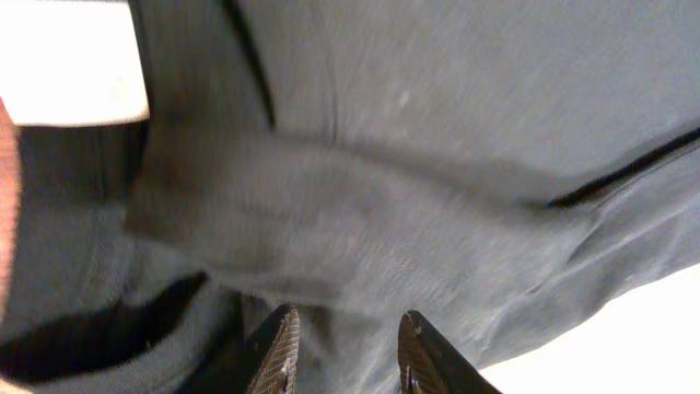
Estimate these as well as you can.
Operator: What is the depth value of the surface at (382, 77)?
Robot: Estimated at 12.3 cm.
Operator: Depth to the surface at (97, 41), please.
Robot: The depth is 9.5 cm.
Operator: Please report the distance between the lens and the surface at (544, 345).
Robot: The surface at (544, 345) sits about 21.9 cm away.
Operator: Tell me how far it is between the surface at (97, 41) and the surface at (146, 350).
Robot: approx 10.1 cm
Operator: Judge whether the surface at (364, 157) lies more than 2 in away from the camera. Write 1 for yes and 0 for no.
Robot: 1
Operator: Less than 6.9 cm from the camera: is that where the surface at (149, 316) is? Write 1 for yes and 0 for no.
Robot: 0
